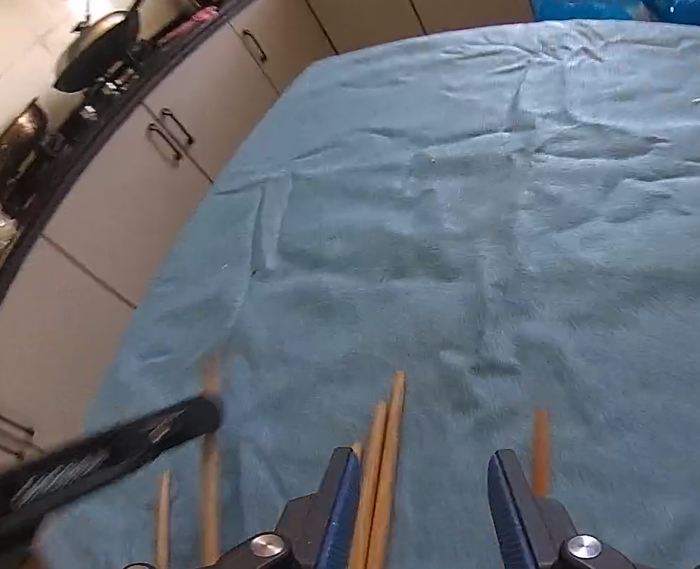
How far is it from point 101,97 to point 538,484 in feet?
4.23

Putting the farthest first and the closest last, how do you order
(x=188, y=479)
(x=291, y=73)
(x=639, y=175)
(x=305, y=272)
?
(x=291, y=73) → (x=305, y=272) → (x=188, y=479) → (x=639, y=175)

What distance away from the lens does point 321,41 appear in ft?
4.75

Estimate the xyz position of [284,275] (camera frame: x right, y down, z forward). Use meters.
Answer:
(-0.043, -0.006, 0.292)

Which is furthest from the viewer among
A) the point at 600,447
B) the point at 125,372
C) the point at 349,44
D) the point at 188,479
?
the point at 349,44

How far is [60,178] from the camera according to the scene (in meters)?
0.82

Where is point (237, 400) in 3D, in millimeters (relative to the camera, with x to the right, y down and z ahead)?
(-67, 65, 249)

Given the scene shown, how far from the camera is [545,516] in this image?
0.08m

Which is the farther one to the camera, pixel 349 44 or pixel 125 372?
pixel 349 44

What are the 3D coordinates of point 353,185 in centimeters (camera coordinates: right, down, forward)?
(0.1, -7.1, 31.6)

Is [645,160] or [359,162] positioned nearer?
[645,160]

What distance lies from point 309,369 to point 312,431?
3.6cm

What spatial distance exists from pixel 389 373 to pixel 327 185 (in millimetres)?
171

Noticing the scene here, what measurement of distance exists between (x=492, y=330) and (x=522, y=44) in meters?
0.30

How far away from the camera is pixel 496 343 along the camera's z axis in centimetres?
19.5

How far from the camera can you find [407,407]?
197 mm

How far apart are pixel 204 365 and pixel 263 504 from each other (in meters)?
0.11

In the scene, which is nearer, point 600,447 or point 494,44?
point 600,447

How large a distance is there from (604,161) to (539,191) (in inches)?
1.82

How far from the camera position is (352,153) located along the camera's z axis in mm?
343

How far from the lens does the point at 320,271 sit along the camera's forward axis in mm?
277

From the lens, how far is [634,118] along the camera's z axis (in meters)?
0.23

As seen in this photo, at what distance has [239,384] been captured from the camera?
256 millimetres
